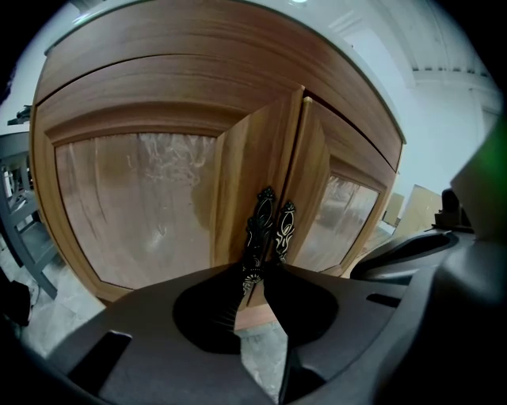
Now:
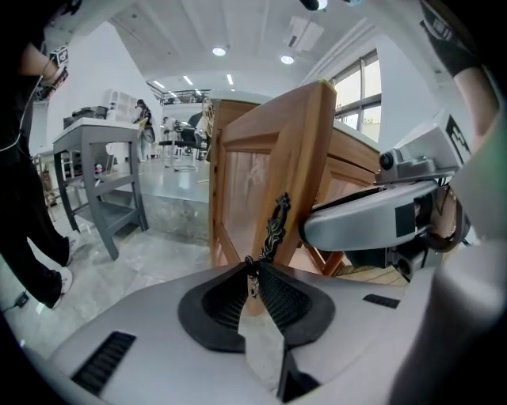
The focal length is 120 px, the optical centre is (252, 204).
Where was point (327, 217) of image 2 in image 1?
moved
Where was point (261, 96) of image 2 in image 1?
out of view
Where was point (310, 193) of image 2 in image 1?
moved
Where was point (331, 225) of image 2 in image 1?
moved
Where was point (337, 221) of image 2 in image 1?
moved
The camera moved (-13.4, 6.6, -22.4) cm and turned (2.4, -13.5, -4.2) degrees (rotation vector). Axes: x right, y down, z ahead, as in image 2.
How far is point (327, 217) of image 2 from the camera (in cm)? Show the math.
Same point in image 1: it moved, so can't triangulate
Depth: about 7.0 cm
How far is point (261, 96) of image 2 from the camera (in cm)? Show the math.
Same point in image 1: out of view, so can't triangulate
Depth: about 22.1 cm
